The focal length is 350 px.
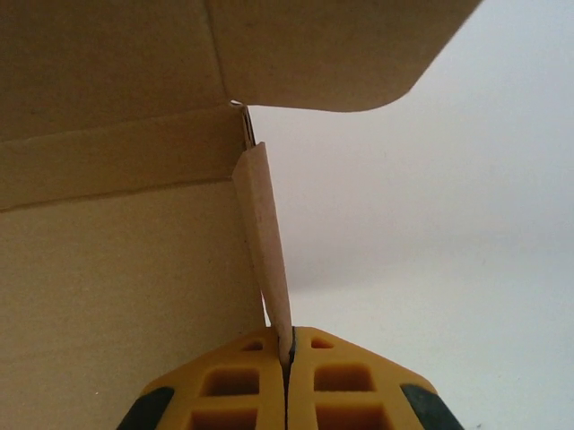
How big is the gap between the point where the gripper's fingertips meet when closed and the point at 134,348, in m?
0.09

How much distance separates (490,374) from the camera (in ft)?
0.67

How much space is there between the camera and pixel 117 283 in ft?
0.48

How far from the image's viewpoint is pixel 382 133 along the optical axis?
0.23 meters

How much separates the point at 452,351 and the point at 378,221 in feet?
0.29

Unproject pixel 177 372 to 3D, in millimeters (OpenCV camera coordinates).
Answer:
(-22, 31, 69)

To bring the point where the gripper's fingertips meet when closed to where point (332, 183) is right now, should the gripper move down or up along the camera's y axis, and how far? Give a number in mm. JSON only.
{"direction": "up", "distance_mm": 56}

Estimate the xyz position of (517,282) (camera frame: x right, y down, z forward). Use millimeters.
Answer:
(142, 42, 216)

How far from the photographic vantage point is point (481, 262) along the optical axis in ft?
0.71

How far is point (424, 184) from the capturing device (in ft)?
0.74

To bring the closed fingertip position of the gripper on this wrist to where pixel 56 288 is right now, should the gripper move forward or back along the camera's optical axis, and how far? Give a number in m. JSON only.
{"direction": "forward", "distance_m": 0.055}

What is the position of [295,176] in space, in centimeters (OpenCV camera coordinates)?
(0.4, -2.4, 22.5)

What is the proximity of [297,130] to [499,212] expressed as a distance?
14.1cm

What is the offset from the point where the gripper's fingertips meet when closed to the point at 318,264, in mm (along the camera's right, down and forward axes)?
(17, -5, 121)

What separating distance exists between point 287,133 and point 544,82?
18.7 centimetres

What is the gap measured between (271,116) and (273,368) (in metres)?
0.19

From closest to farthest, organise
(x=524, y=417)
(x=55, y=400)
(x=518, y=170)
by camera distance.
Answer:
(x=55, y=400)
(x=524, y=417)
(x=518, y=170)

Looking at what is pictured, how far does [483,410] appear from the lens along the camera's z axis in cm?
20.0

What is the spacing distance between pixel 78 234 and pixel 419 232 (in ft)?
0.61

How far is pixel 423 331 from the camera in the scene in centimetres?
20.8

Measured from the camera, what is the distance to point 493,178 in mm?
229

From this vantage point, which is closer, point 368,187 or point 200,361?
point 200,361

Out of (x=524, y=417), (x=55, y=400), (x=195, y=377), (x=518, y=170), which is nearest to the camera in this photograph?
(x=195, y=377)

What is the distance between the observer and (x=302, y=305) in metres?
0.21

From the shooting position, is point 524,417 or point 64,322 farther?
point 524,417

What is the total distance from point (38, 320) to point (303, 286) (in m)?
0.13

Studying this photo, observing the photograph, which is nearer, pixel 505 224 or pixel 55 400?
pixel 55 400
